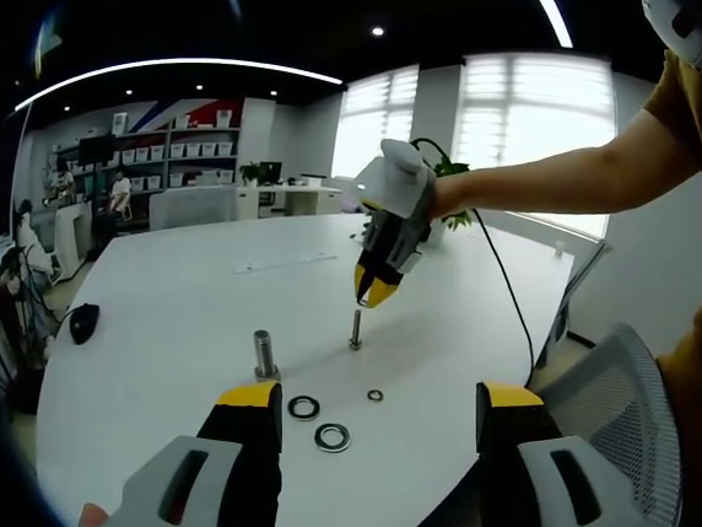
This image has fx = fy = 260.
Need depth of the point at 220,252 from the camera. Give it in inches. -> 27.1 inches.
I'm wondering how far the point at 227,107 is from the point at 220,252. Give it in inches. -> 205.9 inches.
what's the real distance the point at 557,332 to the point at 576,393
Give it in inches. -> 34.4 inches.
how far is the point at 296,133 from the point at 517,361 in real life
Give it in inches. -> 244.3 inches.
